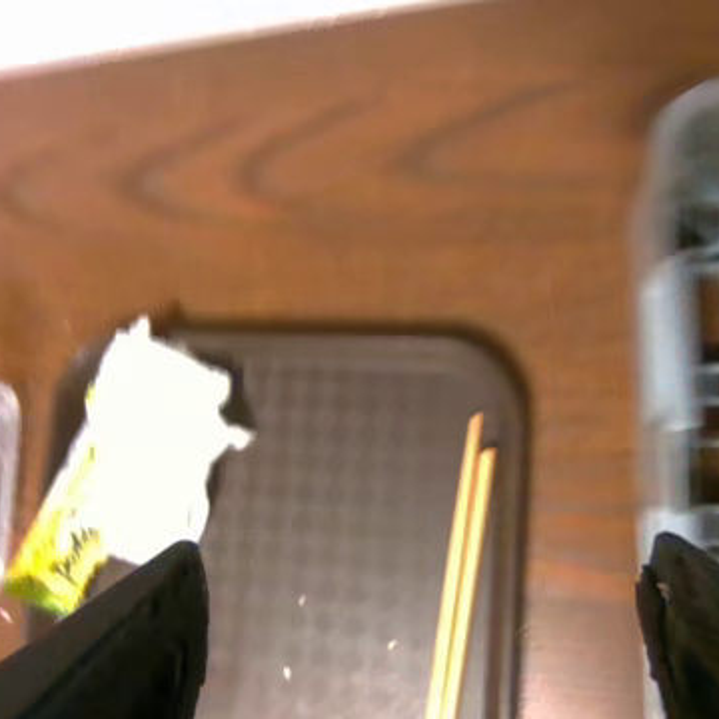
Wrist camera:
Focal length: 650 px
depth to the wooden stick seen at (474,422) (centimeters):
35.5
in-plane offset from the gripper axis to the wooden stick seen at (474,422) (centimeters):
right by 3.2 and down by 10.9
